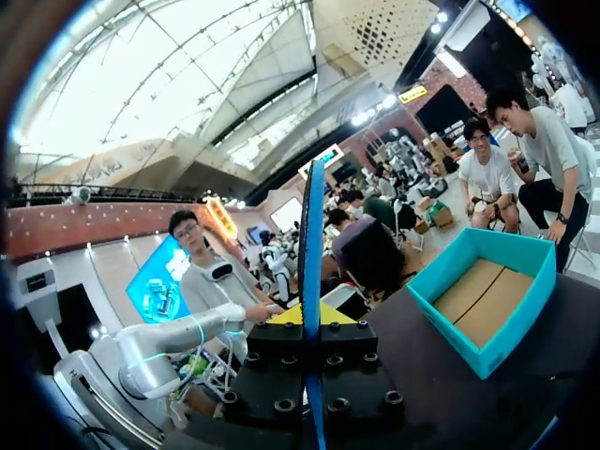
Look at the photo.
So how far is the point at <296, 328> from the point at <252, 138>?
A: 2225 cm
B: 1234 cm
C: 380 cm
D: 685 cm
D
Need depth of the point at <296, 328> from the camera.
A: 61 cm
B: 16 cm
C: 31 cm
D: 8 cm
D
What's the camera's distance to the point at <252, 138>?
A: 584 cm
B: 1097 cm
C: 311 cm
D: 166 cm
A
